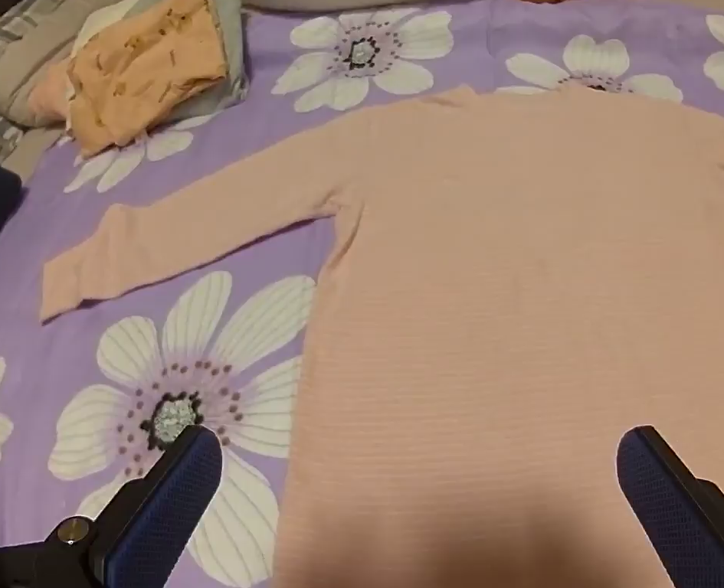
1. Estimate the camera's range to the purple flowered sheet seen at (393, 37).
0.570 metres
2. what depth is point (251, 103) at
0.586 metres
3. Does point (417, 480) sit beyond the 0.4 metres mark from the camera?
nope
4. Tell me how far into the scene point (211, 312) sits, measured from the camera.
0.367 metres
5. Depth of point (422, 14) minus depth of point (500, 277)?
0.225 metres
